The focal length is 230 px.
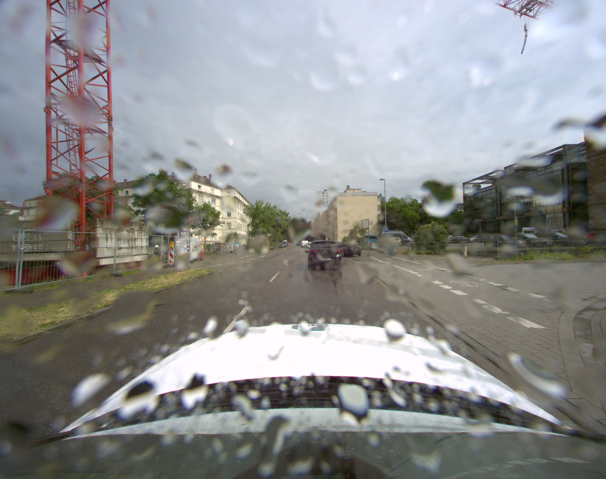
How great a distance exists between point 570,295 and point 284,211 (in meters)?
73.9

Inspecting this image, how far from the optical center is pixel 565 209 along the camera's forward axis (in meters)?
39.9

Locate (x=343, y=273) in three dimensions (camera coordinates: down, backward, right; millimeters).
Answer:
(1702, -10960, 1732)

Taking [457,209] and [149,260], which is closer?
[149,260]

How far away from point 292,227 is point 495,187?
5559 centimetres

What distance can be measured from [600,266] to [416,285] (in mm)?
9690

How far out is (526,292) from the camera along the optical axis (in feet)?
19.1

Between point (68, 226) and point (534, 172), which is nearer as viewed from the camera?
point (68, 226)

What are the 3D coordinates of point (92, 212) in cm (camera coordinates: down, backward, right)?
(-153, -1342, -1270)

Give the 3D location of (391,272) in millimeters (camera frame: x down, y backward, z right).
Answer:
(1445, -9719, 3593)

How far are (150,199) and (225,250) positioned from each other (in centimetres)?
1454

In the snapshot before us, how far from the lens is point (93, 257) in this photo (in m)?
12.5

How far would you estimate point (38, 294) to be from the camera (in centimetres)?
694

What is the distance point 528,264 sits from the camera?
11.4m

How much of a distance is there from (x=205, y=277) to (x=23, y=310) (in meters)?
5.59

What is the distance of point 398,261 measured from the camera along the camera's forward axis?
15421 mm

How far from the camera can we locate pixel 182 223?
489 inches

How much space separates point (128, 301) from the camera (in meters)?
6.35

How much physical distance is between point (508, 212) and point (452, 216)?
12.1 m

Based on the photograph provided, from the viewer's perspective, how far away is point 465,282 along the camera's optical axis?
23.9 feet

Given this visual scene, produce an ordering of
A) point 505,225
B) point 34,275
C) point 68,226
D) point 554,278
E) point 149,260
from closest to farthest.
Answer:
1. point 554,278
2. point 68,226
3. point 34,275
4. point 149,260
5. point 505,225

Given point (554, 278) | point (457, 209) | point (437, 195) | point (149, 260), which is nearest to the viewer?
point (554, 278)

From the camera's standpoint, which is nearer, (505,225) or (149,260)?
(149,260)
